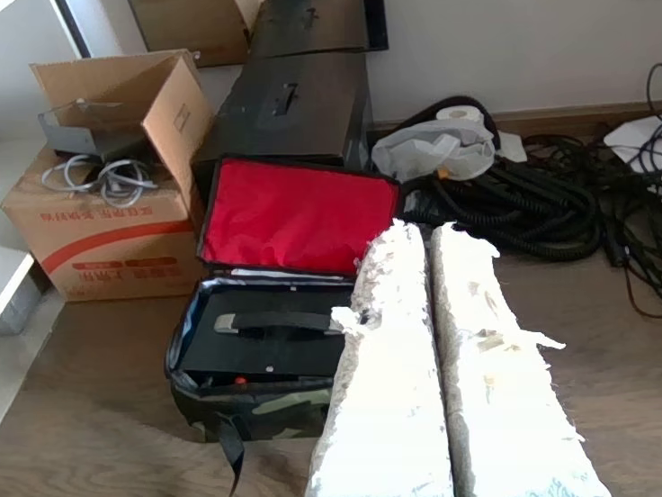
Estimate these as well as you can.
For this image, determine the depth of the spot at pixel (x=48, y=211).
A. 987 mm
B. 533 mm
A.
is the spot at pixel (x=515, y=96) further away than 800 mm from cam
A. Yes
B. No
A.
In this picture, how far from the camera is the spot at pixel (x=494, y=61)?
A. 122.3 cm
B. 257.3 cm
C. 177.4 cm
A.
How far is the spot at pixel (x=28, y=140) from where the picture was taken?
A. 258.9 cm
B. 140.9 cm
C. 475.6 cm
B.
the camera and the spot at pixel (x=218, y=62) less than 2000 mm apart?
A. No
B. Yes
B.
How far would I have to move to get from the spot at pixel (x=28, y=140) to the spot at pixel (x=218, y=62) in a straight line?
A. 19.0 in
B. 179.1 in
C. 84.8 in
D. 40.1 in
A.
